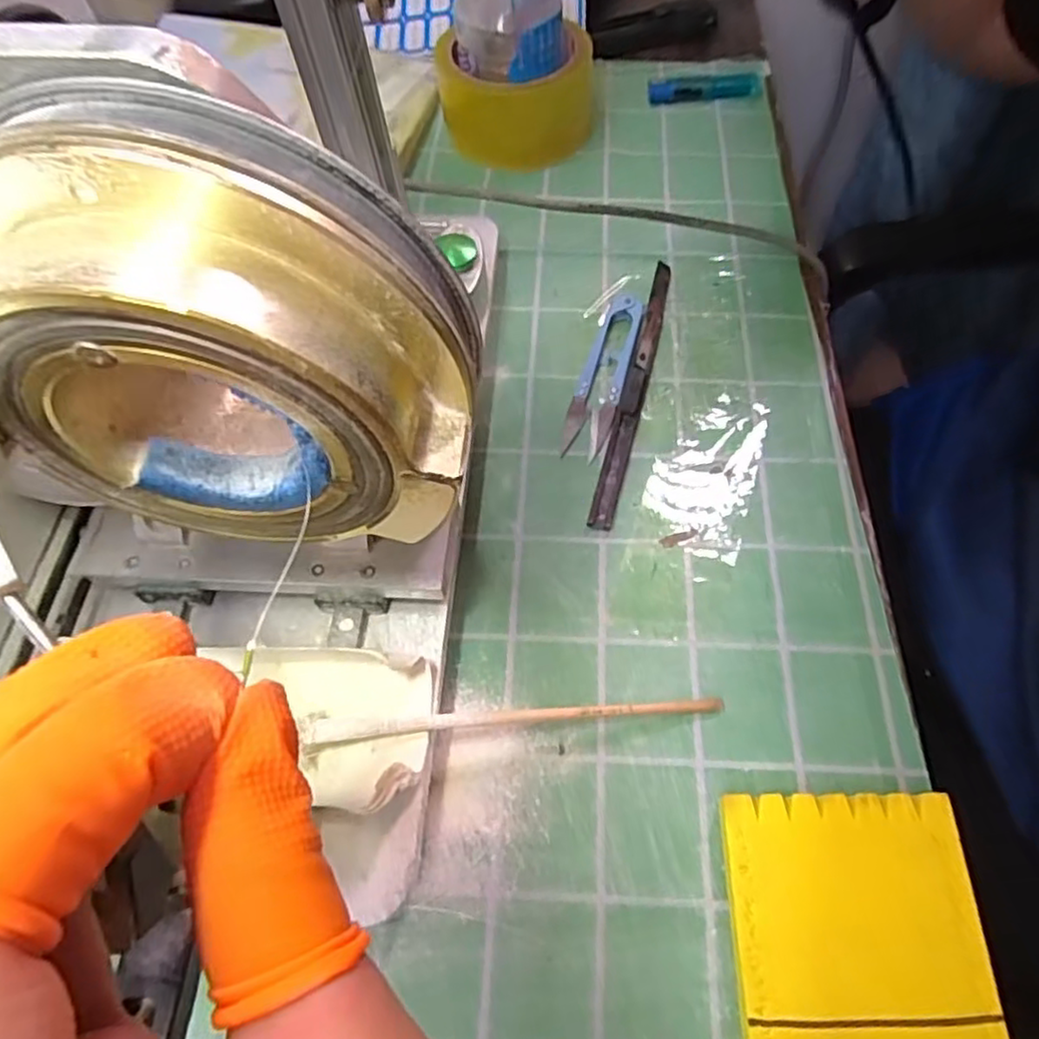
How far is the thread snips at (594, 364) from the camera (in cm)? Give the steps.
Opposite edges: (635, 297), (589, 460)
True span ~ 8.9 cm
Span in pixels = sqrt((635 - 589)**2 + (460 - 297)**2) = 169 px
Focal length ~ 670 px
Distance = focal length * true span / span in pixels = 670 * 8.9 / 169 = 35.3 cm
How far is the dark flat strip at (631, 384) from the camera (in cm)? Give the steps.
Opposite edges: (665, 263), (598, 530)
True span ~ 14.3 cm
Span in pixels = sqrt((665 - 598)**2 + (530 - 263)**2) = 275 px
Distance = focal length * true span / span in pixels = 670 * 14.3 / 275 = 34.8 cm
